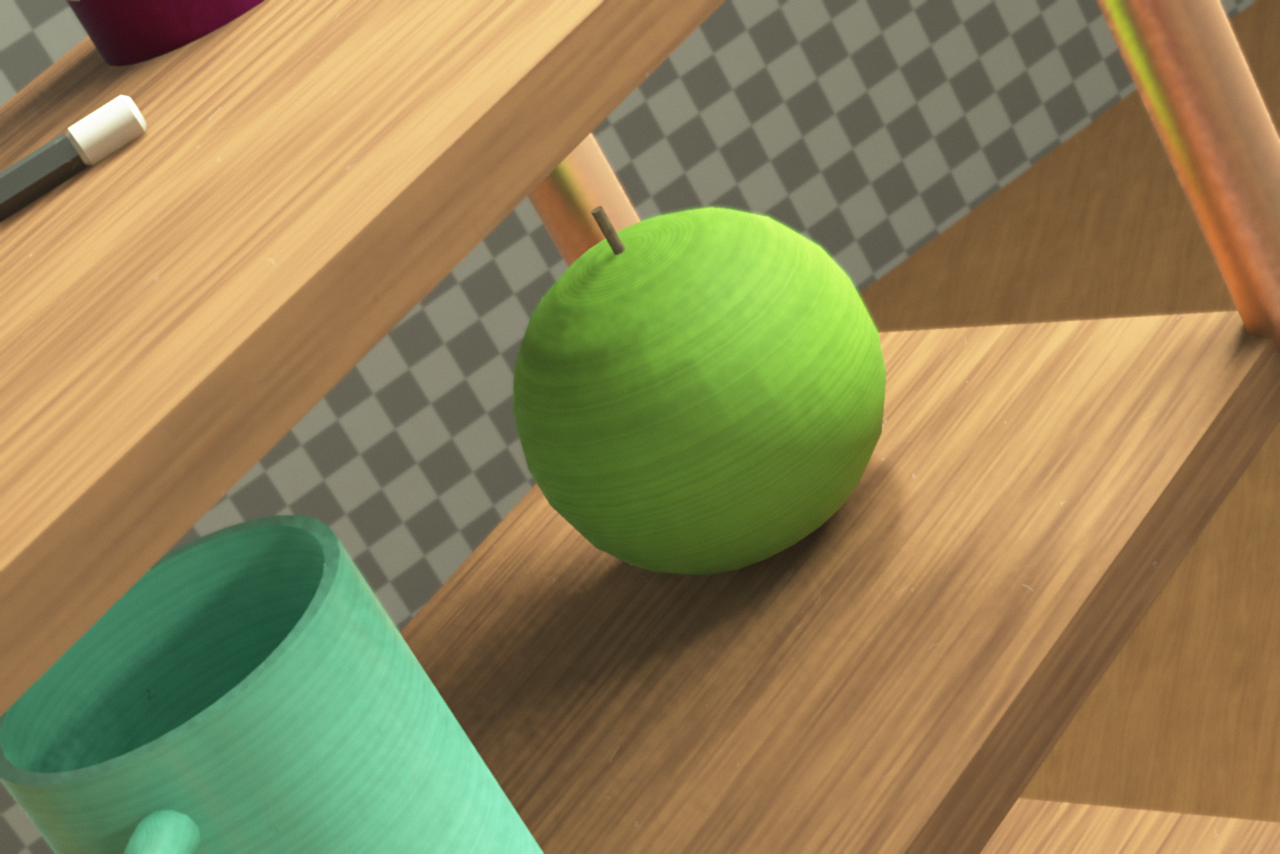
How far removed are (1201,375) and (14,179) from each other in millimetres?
232

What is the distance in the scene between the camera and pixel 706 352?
53.0cm

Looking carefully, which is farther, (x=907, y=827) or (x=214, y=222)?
(x=907, y=827)

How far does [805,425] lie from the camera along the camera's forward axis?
535mm

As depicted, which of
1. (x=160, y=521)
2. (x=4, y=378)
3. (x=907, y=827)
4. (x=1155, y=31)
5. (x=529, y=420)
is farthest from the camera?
(x=529, y=420)

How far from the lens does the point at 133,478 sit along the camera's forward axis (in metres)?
0.362

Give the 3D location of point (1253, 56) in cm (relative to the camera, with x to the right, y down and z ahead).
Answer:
(89.5, -54.0, 404.1)

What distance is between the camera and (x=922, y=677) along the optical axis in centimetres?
50.8

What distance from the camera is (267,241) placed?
405mm

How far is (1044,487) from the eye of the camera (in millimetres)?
542

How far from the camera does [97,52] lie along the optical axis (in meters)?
0.553

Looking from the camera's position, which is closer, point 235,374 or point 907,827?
point 235,374

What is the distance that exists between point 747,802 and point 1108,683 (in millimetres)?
2497

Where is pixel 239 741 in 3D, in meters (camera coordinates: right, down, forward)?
(-0.065, 0.051, 0.450)

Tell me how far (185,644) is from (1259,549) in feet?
8.573

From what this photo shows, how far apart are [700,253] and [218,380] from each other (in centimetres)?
18.5

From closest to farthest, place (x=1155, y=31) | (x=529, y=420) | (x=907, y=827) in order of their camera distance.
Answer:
(x=907, y=827) < (x=1155, y=31) < (x=529, y=420)

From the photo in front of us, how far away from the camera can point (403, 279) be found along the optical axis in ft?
1.293

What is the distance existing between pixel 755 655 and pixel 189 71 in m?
0.156

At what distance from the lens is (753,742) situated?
1.696 ft

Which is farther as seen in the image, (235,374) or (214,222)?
(214,222)

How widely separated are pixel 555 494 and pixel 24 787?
135 millimetres

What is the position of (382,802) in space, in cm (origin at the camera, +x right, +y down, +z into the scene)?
(-4.3, 6.3, 46.7)
